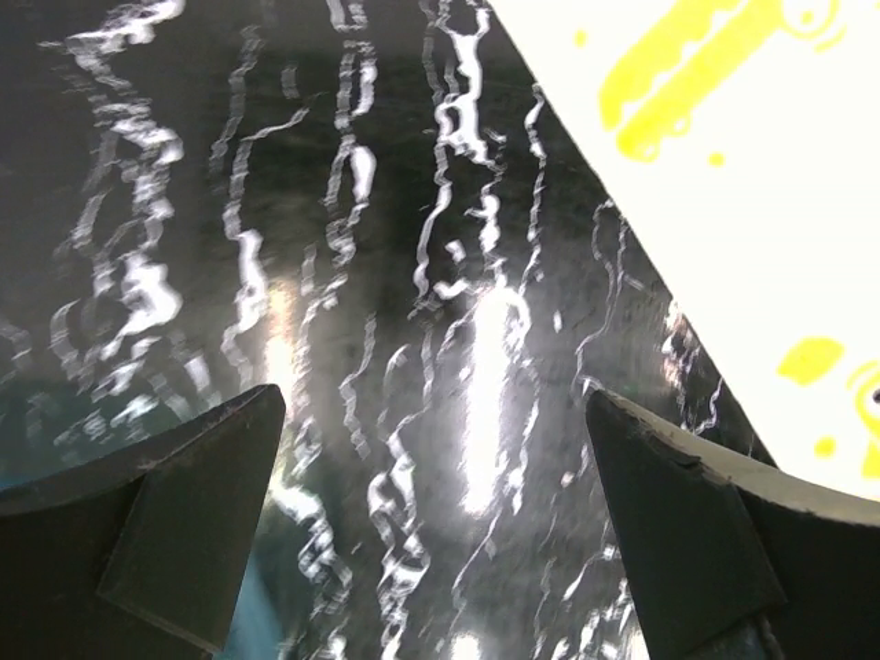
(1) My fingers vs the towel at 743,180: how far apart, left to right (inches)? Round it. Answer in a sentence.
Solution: The side-to-side move that centers the gripper on the towel at 743,180 is 7in right.
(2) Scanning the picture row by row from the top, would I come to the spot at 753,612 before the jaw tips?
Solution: No.
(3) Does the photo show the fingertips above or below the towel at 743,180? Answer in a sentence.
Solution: In the photo, the fingertips are below the towel at 743,180.
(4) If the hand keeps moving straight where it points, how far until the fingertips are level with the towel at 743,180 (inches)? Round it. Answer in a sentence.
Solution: The fingertips would come level with the towel at 743,180 after a forward move of 7in.
